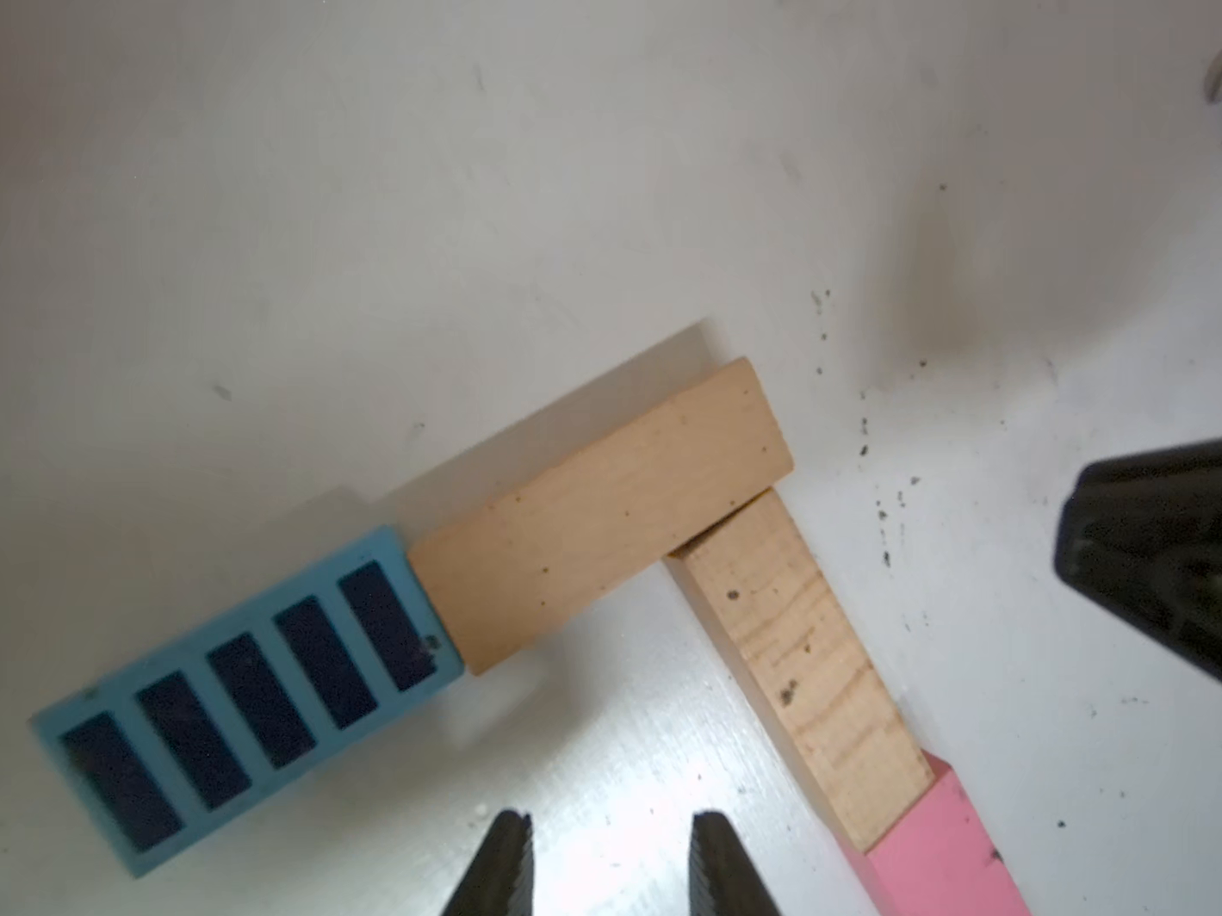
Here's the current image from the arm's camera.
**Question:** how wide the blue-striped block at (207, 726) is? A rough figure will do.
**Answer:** 3 centimetres, roughly.

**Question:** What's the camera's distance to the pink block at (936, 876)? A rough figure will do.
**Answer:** Approximately 13 centimetres.

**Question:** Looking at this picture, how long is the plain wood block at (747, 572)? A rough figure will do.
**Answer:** 8 centimetres or so.

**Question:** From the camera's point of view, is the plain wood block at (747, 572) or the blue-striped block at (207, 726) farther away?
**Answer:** The more distant is the plain wood block.

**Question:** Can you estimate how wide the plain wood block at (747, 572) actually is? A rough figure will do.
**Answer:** Around 3 centimetres, I'd say.

